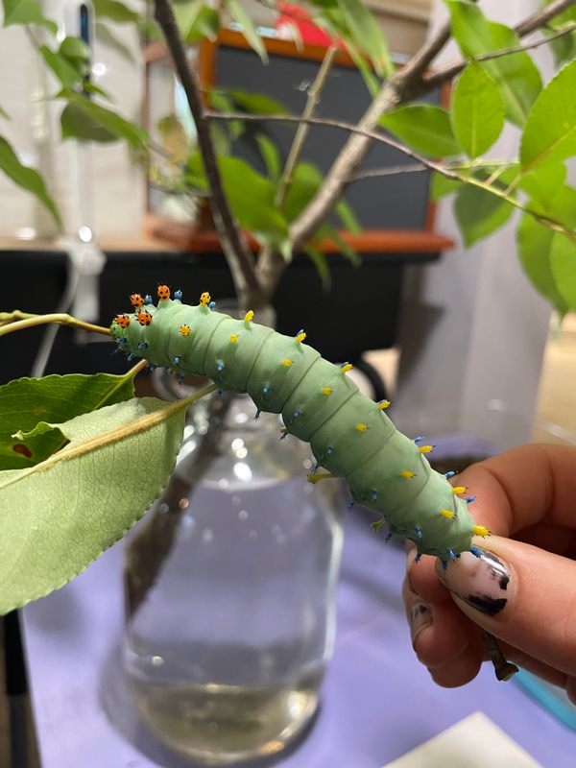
Q: How long do you think the thin twig at (269,253) is, in mm? A rough figure will do.
A: 117
Q: Quick check: width of the thin twig at (269,253), in mm? A rough figure will do.
A: 5
Q: Edge to edge, how wide is the glass bottle, in mm? A rough figure will do.
A: 98
Q: the glass bottle or the green leaf at (539,259) nearer to camera
A: green leaf
Q: Measure the straight-line distance from the thin twig at (269,253) to the glass bottle at (234,589). (in mm) A rough figure will do.
A: 160
